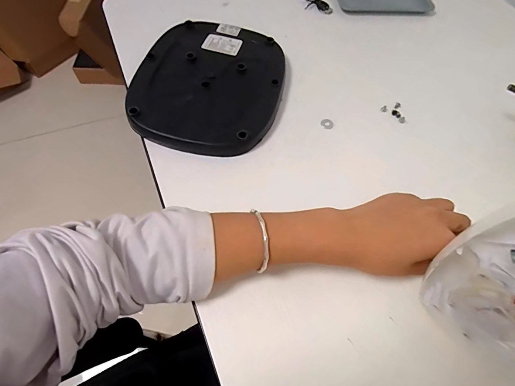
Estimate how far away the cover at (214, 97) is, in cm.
39.8
